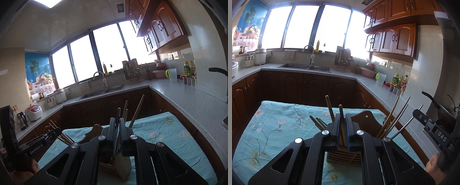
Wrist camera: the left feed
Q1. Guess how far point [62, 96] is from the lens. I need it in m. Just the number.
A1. 1.6

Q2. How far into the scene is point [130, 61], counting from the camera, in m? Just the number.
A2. 1.4

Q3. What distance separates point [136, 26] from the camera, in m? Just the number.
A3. 1.1

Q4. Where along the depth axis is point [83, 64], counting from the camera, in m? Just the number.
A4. 1.8

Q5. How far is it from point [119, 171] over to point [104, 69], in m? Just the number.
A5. 1.7

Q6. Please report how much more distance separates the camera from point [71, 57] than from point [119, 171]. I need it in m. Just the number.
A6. 1.6

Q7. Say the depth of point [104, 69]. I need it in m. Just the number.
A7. 1.6

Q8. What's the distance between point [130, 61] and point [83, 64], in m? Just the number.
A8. 1.1

